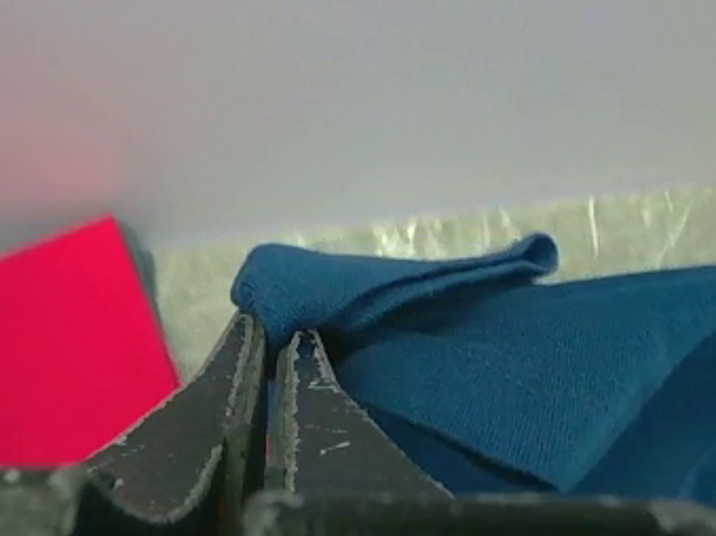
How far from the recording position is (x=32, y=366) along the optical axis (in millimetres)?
570

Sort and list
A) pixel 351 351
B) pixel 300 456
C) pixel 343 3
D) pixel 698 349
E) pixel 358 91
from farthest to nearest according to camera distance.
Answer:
pixel 358 91, pixel 343 3, pixel 698 349, pixel 351 351, pixel 300 456

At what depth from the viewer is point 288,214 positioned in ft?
2.339

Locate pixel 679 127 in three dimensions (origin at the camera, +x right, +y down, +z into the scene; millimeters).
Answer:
(286, -126, 748)

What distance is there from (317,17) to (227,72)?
0.073 meters

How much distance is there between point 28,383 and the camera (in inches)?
22.20

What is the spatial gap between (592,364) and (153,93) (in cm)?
45.5

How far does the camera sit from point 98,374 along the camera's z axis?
57.1 cm

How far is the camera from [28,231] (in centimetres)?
64.8

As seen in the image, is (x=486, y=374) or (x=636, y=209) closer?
(x=486, y=374)

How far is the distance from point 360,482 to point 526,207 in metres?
0.724

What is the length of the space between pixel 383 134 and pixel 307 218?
114 mm

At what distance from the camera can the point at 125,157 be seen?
606mm

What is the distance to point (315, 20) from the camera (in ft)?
1.779

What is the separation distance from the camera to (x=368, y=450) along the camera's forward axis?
87mm

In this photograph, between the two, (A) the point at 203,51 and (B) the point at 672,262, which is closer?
(A) the point at 203,51

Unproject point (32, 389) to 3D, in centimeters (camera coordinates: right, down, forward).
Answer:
(-22.5, 8.4, 56.1)

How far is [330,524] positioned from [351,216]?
708mm

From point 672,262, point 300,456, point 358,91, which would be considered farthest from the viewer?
point 672,262

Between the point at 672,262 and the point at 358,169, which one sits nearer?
the point at 358,169

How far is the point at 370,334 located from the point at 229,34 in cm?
42.4

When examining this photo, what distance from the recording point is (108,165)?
60.8 cm

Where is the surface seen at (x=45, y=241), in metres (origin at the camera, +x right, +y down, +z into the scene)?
(-0.240, -0.020, 0.621)
